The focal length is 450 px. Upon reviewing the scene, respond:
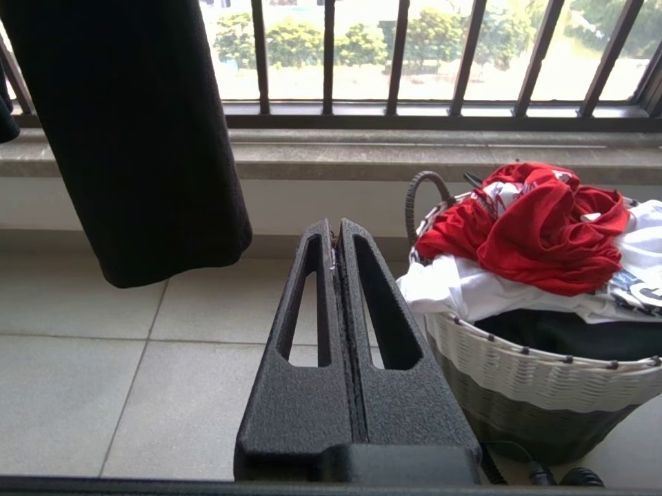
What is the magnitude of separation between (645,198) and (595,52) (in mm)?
305

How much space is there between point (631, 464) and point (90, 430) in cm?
91.4

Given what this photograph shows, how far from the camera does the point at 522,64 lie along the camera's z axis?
34.90 inches

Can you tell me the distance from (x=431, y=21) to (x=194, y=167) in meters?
0.705

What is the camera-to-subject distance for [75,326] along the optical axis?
2.969 ft

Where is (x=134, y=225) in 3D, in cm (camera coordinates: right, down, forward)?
(-13.3, -1.5, 29.2)

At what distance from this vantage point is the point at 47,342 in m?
0.876

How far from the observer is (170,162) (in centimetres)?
27.0

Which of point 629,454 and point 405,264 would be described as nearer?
point 629,454

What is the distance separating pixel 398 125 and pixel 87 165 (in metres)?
0.744

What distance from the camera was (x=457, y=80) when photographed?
87.1cm

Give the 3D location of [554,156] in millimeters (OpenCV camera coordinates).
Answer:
(432, -180, 916)

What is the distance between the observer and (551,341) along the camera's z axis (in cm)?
54.8

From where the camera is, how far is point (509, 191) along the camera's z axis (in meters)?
0.580

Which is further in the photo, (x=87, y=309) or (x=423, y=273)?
(x=87, y=309)

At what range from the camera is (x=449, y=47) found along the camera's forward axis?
33.74 inches

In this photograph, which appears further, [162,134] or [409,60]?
[409,60]
